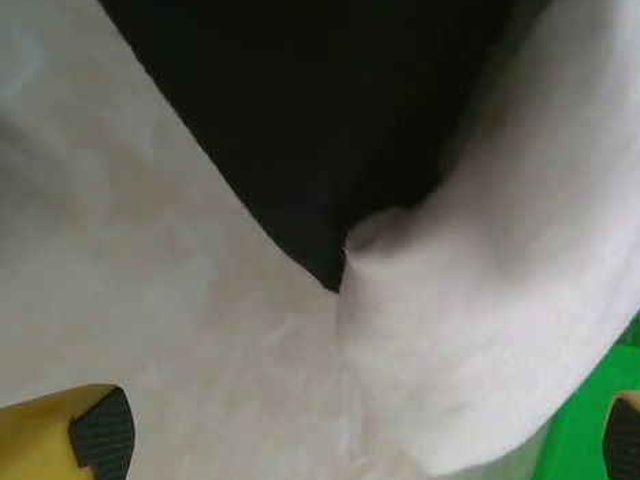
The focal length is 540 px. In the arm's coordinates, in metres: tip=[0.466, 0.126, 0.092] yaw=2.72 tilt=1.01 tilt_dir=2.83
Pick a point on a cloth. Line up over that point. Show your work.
Cloth: at (486, 297)
Spot straight below the gripper: (111, 300)
Error right in the picture ≈ 0.031 m
Error up in the picture ≈ 0.012 m
Picture right, in the arm's axes = (cos(yaw), sin(yaw)) = (cos(2.72), sin(2.72)) = (-0.912, 0.409)
Picture up, in the arm's axes = (-sin(yaw), cos(yaw)) = (-0.409, -0.912)
Move = error right · picture right + error up · picture up = 0.031 · (-0.912, 0.409) + 0.012 · (-0.409, -0.912) = (-0.033, 0.002) m
Target = tip + move = (0.466, 0.126) + (-0.033, 0.002) = (0.433, 0.128) m
Length of the move = √((-0.033)² + 0.002²) = 0.033 m
Lined up before the move (within 0.02 m)? 0.033 ≥ 0.02, so no
